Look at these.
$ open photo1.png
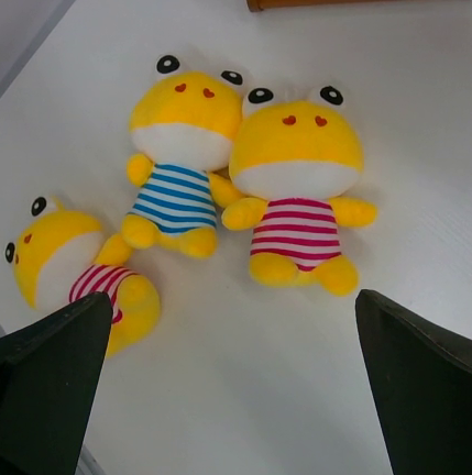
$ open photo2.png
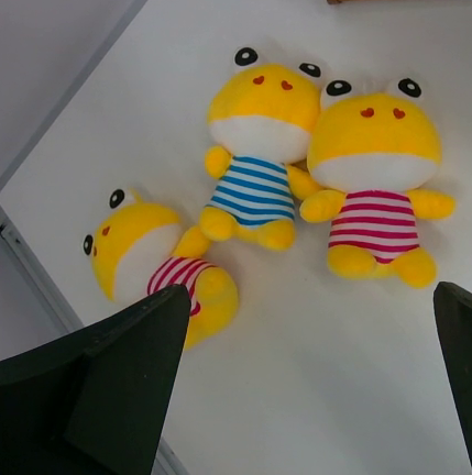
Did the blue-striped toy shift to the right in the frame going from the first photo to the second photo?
yes

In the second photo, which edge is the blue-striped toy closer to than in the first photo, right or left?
right

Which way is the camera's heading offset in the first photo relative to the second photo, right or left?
right

